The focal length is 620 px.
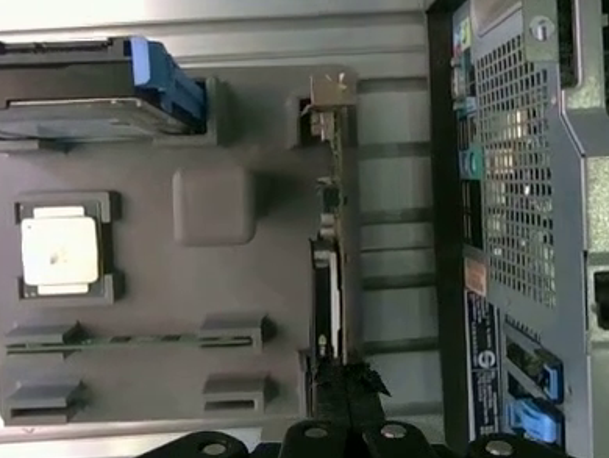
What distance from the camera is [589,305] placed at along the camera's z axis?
0.680 ft

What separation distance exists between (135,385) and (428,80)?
249mm

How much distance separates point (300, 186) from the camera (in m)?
0.365

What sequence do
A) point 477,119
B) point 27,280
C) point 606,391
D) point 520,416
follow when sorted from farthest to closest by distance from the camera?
point 27,280, point 477,119, point 520,416, point 606,391

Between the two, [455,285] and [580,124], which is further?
[455,285]

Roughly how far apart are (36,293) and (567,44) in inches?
11.88

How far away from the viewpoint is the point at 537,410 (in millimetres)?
245

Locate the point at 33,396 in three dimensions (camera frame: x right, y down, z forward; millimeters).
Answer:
(-153, 94, 353)

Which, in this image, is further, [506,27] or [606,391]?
[506,27]

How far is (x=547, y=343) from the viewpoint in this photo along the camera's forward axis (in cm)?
24.3

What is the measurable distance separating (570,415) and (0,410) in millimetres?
314

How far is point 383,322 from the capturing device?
1.240 ft

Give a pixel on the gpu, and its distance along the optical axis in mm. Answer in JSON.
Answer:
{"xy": [331, 208], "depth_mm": 295}

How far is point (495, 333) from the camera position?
36.1 centimetres

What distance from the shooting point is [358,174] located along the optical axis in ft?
1.213

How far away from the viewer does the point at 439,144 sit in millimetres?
352

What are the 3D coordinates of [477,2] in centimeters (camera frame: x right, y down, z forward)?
(8.8, -11.6, 30.6)

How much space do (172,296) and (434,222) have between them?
6.33 inches
